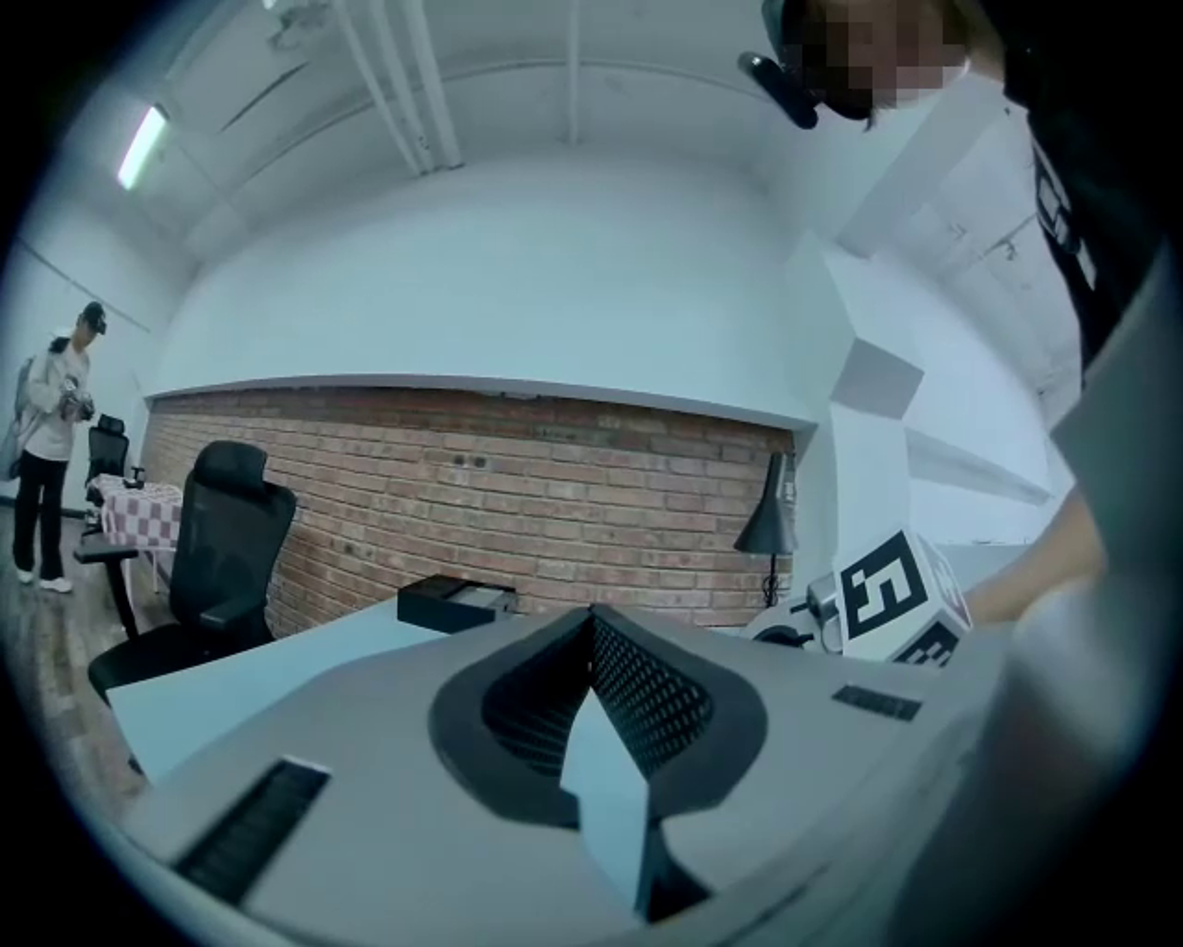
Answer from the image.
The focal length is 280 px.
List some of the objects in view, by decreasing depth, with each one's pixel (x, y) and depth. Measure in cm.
1. black box: [435, 603], 54.8 cm
2. black desk lamp: [768, 531], 52.7 cm

